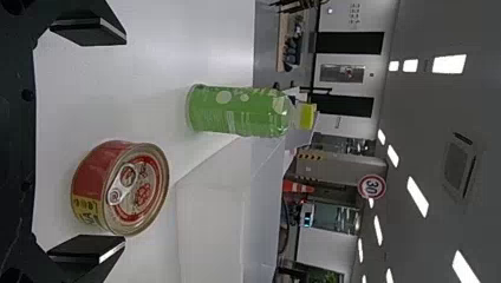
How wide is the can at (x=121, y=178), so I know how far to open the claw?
8.2 centimeters
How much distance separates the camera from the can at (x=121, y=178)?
19.6 centimeters
